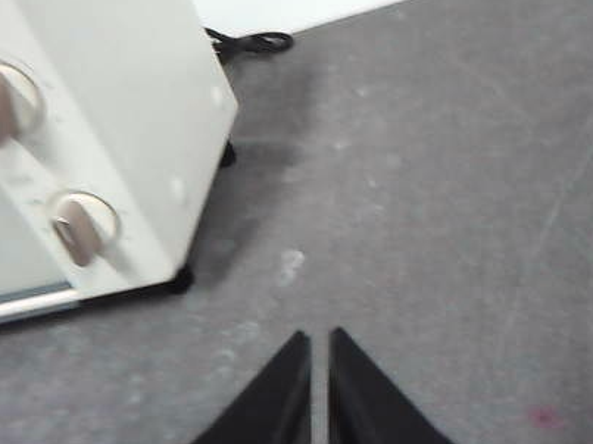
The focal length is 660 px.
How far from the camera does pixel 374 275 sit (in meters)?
0.361

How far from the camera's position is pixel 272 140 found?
526 millimetres

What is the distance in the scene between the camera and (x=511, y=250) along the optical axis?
0.339 m

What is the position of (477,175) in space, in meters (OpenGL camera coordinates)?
(0.110, 0.028, -0.399)

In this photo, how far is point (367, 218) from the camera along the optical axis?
0.403 m

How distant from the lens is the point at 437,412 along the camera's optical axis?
0.281 meters

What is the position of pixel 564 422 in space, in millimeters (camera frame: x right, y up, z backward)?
(103, -77, -258)

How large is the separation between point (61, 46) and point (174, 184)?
10.8cm

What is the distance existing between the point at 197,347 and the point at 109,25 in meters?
0.178

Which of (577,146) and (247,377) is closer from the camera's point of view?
(247,377)

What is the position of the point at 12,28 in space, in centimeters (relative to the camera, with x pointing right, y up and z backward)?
(-12.2, 8.4, -28.8)

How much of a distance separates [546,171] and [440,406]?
0.168 meters

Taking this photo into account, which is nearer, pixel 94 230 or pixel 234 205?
pixel 94 230

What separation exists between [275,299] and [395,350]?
8.4cm

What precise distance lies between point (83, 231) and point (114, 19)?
0.378ft

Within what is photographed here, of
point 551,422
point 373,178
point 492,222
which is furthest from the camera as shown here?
point 373,178

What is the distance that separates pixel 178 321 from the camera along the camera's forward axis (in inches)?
15.19

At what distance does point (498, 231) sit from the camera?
1.163ft

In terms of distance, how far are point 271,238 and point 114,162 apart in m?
0.123

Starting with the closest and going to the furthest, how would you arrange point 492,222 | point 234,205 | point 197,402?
point 197,402, point 492,222, point 234,205

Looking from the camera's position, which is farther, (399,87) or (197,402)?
(399,87)

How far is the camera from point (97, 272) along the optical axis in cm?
37.3

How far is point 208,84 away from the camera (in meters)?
0.470
